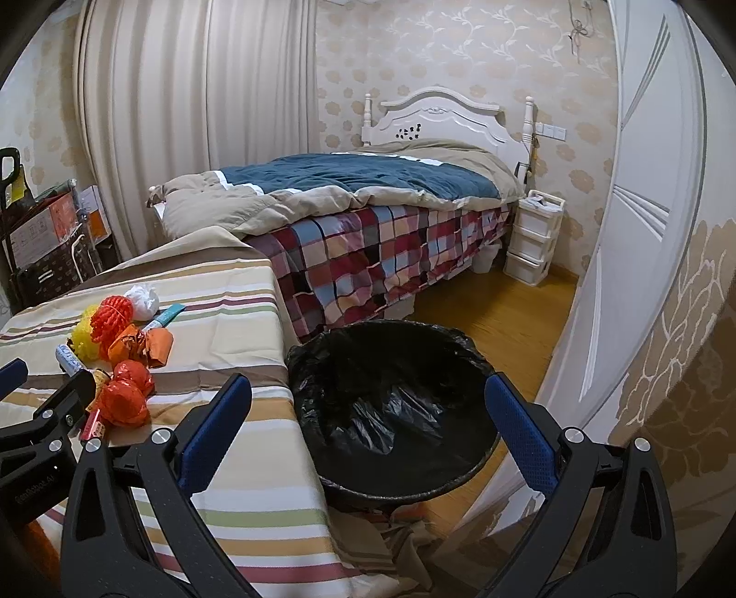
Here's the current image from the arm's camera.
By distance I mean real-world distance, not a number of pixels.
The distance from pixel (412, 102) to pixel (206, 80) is 1.7 metres.
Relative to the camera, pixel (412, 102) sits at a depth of 2.0 metres.
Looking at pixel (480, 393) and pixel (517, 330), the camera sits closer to pixel (480, 393).
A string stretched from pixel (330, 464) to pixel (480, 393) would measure 0.2 metres.
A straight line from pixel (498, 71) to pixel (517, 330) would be 1.9 metres long.
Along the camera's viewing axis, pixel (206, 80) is 1.3 metres out.
